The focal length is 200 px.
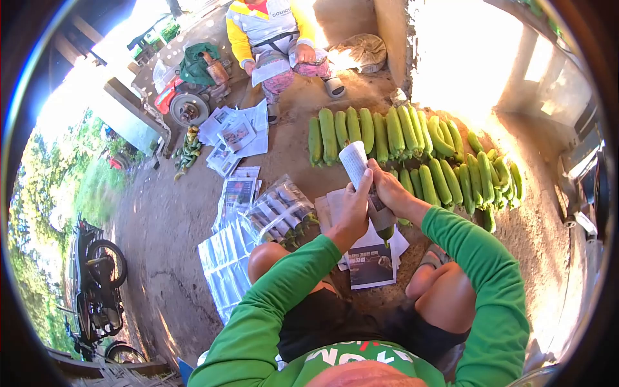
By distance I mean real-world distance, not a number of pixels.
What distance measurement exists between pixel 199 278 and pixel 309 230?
2.441 ft

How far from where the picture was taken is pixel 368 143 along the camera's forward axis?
808mm

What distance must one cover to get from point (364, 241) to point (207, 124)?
1.344 m

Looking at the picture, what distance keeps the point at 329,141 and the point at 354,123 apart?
142 millimetres

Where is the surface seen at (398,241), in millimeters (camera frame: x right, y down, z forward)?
(362, 179, 736)

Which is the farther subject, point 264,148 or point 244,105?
point 244,105

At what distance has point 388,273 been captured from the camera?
72.4 cm

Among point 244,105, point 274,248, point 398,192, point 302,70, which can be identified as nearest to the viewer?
point 398,192

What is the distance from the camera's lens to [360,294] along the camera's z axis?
73.9 centimetres

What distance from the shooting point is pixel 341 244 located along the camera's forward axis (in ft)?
1.272

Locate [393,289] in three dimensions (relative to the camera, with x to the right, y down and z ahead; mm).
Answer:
(344, 378, 702)

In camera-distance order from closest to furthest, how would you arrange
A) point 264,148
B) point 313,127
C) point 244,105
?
point 313,127 < point 264,148 < point 244,105

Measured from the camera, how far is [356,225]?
0.390m

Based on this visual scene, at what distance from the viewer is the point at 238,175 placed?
1063 millimetres

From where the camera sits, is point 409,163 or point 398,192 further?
point 409,163

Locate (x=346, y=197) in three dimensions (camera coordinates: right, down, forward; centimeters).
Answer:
(8.0, 0.1, 42.4)

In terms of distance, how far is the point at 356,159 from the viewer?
420 mm

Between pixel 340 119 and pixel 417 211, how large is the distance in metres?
0.666

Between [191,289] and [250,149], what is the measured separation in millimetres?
943

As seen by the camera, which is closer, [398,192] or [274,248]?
[398,192]

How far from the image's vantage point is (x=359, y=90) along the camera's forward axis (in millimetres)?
1033

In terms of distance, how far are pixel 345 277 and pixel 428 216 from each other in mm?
548

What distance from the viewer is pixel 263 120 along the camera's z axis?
1.117m
